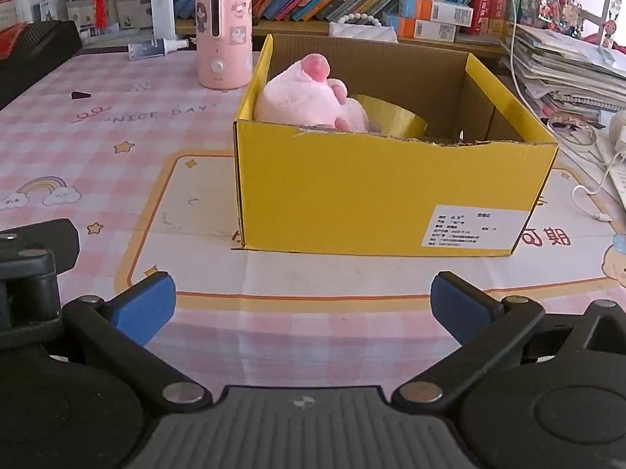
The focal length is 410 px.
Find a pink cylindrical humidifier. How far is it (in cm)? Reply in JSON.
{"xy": [224, 32], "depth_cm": 55.1}
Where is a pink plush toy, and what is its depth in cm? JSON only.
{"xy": [311, 97], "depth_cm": 29.1}
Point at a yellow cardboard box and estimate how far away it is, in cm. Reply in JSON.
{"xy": [381, 194], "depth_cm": 29.4}
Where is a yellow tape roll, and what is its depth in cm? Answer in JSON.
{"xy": [395, 121], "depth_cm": 38.6}
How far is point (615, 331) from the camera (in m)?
0.07
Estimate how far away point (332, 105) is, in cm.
29.7
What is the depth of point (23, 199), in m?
0.37
